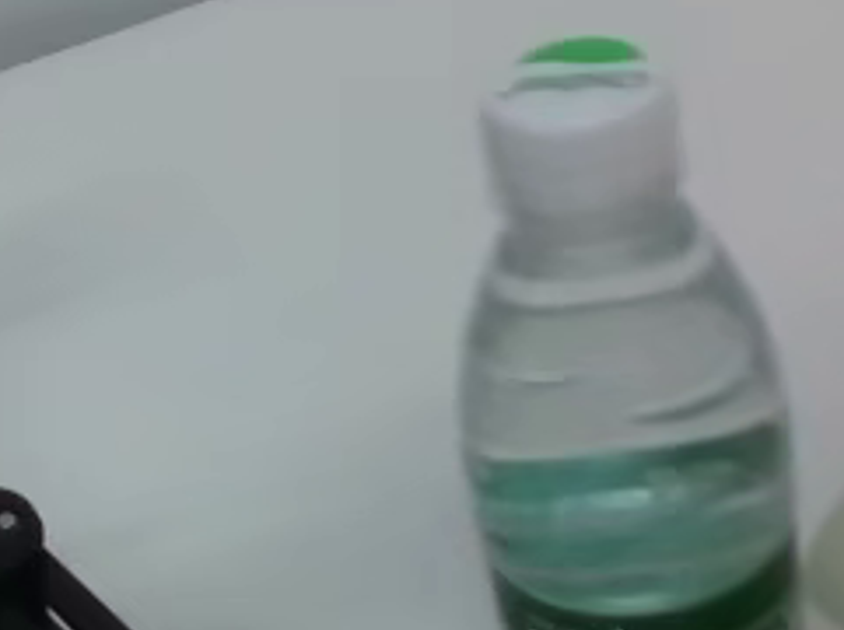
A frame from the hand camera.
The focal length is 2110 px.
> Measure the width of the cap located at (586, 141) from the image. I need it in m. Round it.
Approx. 0.03 meters.
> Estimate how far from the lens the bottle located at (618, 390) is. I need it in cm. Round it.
Approx. 37 centimeters.
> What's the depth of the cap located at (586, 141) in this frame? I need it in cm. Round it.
Approx. 34 centimeters.
